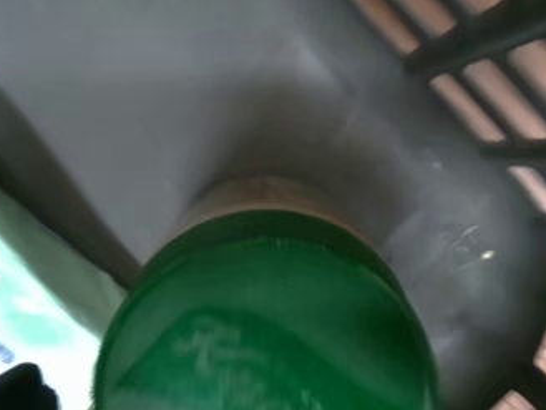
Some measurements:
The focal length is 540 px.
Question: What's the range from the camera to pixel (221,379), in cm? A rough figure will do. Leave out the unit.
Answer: 10

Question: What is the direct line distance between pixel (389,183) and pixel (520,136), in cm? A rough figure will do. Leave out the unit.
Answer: 5

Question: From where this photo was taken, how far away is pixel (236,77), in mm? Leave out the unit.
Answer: 173

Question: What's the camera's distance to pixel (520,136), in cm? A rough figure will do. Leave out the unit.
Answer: 14

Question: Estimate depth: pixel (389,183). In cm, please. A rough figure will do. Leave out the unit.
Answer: 18

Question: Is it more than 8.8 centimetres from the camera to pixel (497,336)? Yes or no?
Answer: Yes

